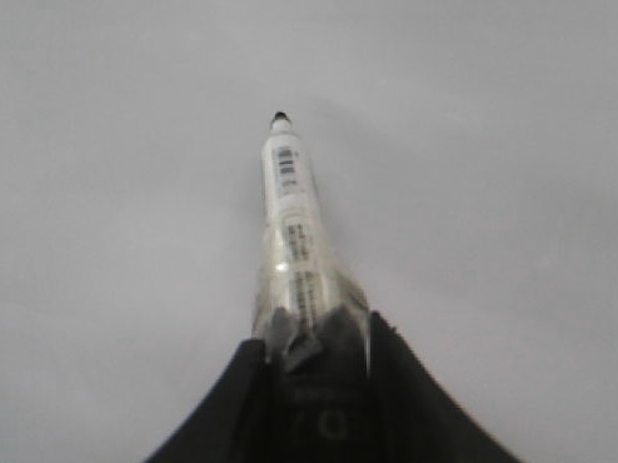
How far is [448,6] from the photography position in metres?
0.247

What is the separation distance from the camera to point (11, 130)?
0.300 metres

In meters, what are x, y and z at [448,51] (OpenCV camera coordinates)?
(0.056, -0.072, 0.245)

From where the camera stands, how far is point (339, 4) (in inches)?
10.15

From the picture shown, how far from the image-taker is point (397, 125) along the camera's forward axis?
0.248m

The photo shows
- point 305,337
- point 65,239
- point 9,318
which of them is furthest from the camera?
point 9,318

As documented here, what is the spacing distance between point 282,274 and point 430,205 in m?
0.107

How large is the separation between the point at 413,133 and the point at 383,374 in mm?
160

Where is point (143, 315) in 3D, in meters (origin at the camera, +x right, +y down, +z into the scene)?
(-0.082, 0.042, 0.306)

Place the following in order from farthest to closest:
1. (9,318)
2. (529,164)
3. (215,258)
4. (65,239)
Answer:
(9,318) → (65,239) → (215,258) → (529,164)

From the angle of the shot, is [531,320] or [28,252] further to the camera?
[28,252]

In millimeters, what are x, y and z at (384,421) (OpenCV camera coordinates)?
(10, 25, 83)

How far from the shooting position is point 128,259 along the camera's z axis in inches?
11.73

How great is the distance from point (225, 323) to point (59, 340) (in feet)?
0.332

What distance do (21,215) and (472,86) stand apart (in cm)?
22.5

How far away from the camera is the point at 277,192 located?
0.673 ft

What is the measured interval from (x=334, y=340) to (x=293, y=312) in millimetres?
20

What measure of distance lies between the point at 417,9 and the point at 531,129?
0.067 metres

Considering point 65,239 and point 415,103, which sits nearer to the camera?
point 415,103

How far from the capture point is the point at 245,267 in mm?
277

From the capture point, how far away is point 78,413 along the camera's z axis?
0.337 meters

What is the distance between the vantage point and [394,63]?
250 millimetres

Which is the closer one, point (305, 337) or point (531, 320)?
point (305, 337)
